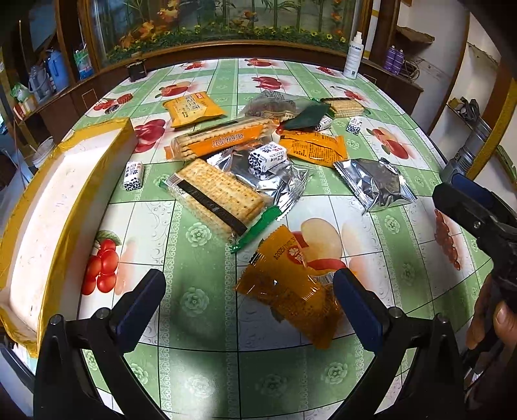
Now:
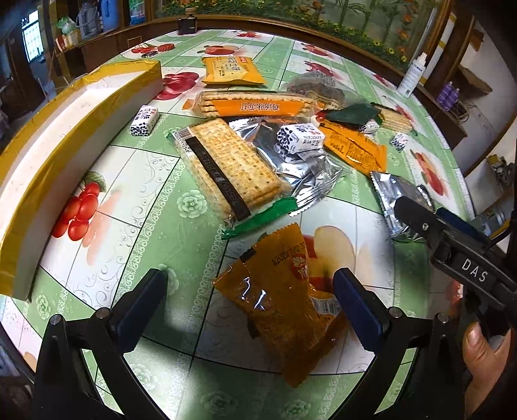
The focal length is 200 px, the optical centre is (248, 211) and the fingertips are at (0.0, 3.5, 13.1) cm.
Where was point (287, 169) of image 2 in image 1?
[264, 185]
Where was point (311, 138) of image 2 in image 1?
[276, 155]
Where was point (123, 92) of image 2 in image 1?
[109, 155]
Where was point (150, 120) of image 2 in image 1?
[139, 174]
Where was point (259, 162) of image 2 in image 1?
[241, 186]
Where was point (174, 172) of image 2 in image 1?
[175, 213]
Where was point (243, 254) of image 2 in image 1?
[251, 259]
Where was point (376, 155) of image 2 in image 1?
[335, 147]
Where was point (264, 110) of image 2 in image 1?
[232, 141]
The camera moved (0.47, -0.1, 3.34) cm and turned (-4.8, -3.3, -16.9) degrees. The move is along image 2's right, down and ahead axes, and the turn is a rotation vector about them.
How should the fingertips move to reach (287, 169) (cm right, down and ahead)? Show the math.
In image 1: (264, 185)
Lens distortion: small
With the camera's turn undone = (264, 185) rotated by (4.8, 3.3, 16.9) degrees = (285, 175)
Parallax in y = 175 − 169 = 6 px, too small to triangulate
Depth by eye ≈ 13.7 cm
Right of the camera = (x − centre x) × depth ÷ focal length = (287 − 248) × 13.7 ÷ 200 = 2.7 cm
Down from the camera = (y − centre y) × depth ÷ focal length = (169 − 211) × 13.7 ÷ 200 = -2.9 cm
Offset = (right, down, depth) − fingertips = (2.7, -2.9, 13.7) − (0.0, 3.5, 13.1) = (2.7, -6.4, 0.6) cm
Between the fingers? no
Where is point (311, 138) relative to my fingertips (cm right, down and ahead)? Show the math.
In image 1: (276, 155)
Lens distortion: too large to triangulate
Depth by eye ≈ 12.8 cm
Right of the camera ≈ 4.4 cm
Down from the camera ≈ -5.1 cm
Offset = (right, down, depth) − fingertips = (4.4, -5.1, 12.8) − (0.0, 3.5, 13.1) = (4.4, -8.6, -0.3) cm
Between the fingers? no
